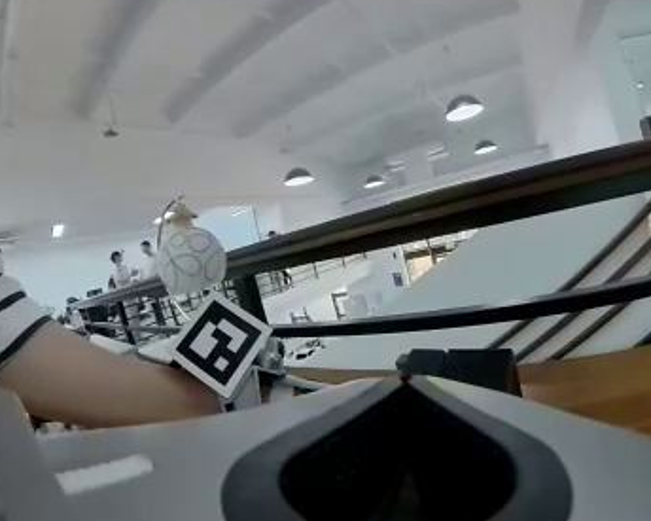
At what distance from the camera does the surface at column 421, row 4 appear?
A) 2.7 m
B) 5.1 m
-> A) 2.7 m
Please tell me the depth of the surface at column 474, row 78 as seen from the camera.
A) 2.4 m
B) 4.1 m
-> B) 4.1 m
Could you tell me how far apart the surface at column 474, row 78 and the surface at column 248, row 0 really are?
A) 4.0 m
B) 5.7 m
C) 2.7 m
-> A) 4.0 m
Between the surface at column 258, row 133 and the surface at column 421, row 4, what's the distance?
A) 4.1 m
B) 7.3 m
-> A) 4.1 m
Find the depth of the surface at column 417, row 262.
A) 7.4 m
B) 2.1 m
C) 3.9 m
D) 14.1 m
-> A) 7.4 m
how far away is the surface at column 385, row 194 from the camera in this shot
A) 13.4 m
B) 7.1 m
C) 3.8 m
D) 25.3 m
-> B) 7.1 m
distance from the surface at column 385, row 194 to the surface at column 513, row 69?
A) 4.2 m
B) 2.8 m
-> A) 4.2 m
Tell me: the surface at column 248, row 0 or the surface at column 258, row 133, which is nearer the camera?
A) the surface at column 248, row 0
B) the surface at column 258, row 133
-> A) the surface at column 248, row 0
